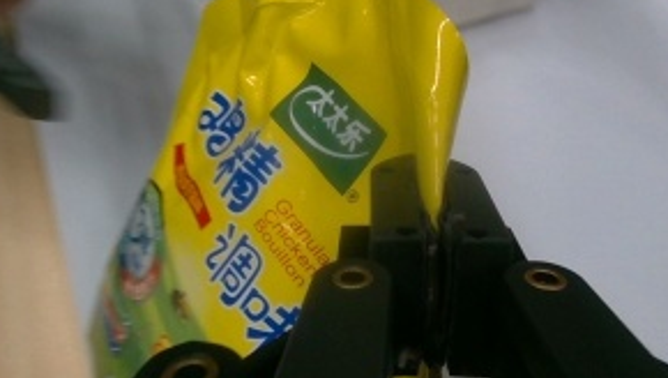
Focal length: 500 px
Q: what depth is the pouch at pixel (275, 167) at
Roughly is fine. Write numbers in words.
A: twelve centimetres
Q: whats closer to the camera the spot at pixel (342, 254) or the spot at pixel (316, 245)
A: the spot at pixel (342, 254)
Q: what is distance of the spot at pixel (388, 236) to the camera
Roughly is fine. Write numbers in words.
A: eight centimetres
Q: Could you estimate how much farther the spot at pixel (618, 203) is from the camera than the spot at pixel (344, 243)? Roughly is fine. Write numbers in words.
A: nineteen centimetres
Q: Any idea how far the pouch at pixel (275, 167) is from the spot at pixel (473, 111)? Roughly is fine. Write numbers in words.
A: twenty-one centimetres
